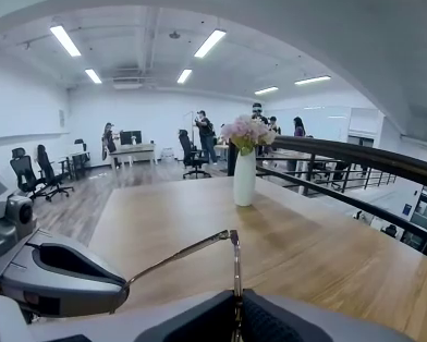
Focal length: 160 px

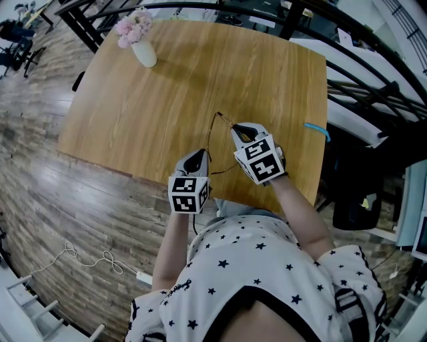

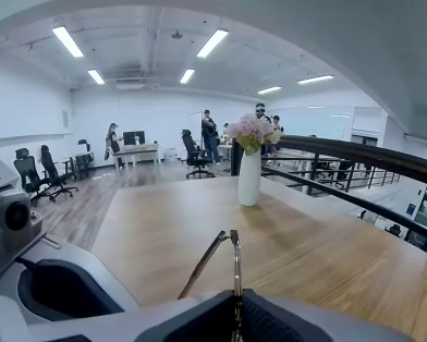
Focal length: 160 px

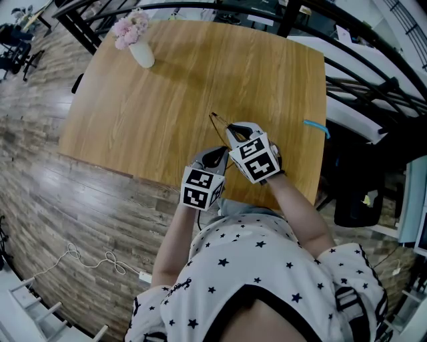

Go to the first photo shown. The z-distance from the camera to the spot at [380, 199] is 2.4 metres.
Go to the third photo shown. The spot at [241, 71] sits 4.8 metres from the camera.
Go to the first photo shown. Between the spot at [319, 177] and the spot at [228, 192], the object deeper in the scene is the spot at [319, 177].
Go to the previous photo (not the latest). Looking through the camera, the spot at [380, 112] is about 2.9 metres away.
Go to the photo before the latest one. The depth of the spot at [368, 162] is 0.5 metres.
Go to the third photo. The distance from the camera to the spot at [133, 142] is 5.1 metres.
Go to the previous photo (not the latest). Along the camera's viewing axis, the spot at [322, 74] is 3.7 metres out.
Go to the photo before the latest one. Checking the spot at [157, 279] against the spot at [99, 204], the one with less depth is the spot at [157, 279].
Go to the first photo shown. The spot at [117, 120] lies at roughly 5.2 metres from the camera.
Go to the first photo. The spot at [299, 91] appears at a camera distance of 4.7 metres.
